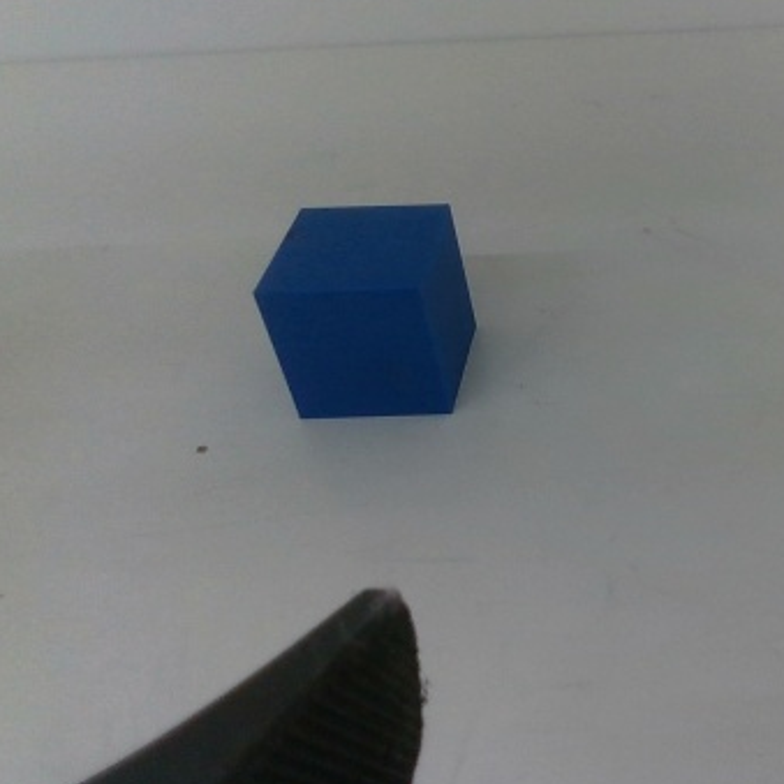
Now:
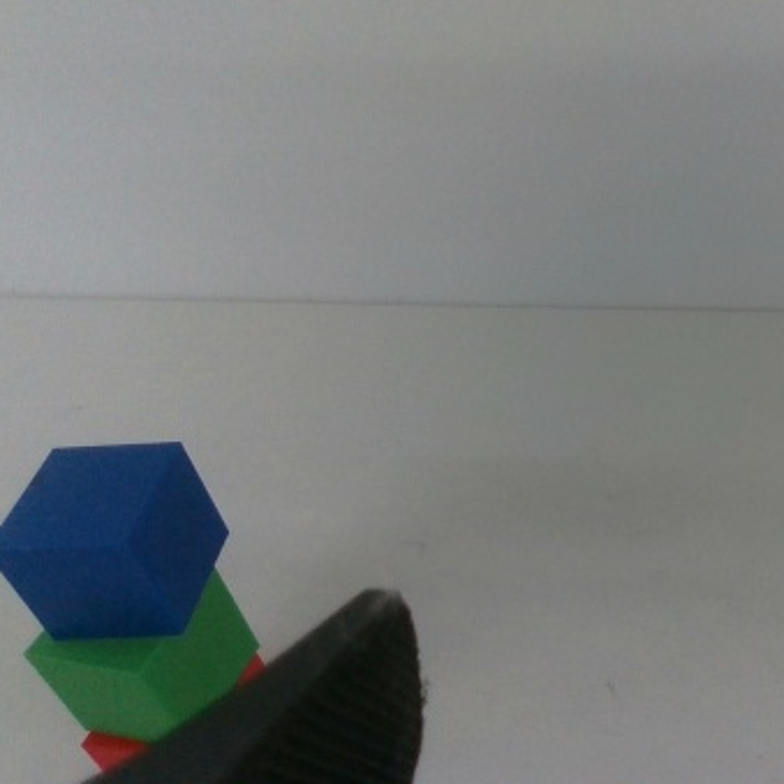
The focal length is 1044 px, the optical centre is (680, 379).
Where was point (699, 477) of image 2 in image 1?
[465, 168]
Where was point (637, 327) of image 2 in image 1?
[396, 58]
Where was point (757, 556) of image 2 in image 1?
[531, 224]
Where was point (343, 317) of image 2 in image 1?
[41, 71]
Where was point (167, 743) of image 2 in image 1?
on the gripper
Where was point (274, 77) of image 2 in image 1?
out of view
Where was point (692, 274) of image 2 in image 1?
[458, 0]
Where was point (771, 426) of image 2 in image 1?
[550, 125]
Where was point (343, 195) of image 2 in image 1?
out of view
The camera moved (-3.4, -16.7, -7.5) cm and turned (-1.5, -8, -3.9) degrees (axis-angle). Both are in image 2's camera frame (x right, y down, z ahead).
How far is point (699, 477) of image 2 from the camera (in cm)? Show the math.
In image 1: (465, 168)
Lens distortion: small
Corrected for the turn = (465, 168) rotated by (1.5, 8, 3.9) degrees = (628, 134)
Disparity in y = 134 - 477 = -343 px
Pixels from centre = 134 - 379 = -245 px
Depth = (focal length * move down - pixels from centre * move ahead) / disparity = (1044 * (-16.7) - (-245) * (-7.5)) / (-343) = (-17434.8 - 1837.5) / (-343) = -19272.3 / (-343) = 56.2 cm
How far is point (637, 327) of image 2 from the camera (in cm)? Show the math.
In image 1: (396, 58)
Lens distortion: small
Corrected for the turn = (396, 58) rotated by (1.5, 8, 3.9) degrees = (569, 23)
Disparity in y = 23 - 327 = -304 px
Pixels from centre = 23 - 379 = -356 px
Depth = (focal length * move down - pixels from centre * move ahead) / disparity = (1044 * (-16.7) - (-356) * (-7.5)) / (-304) = (-17434.8 - 2670) / (-304) = -20104.8 / (-304) = 66.1 cm
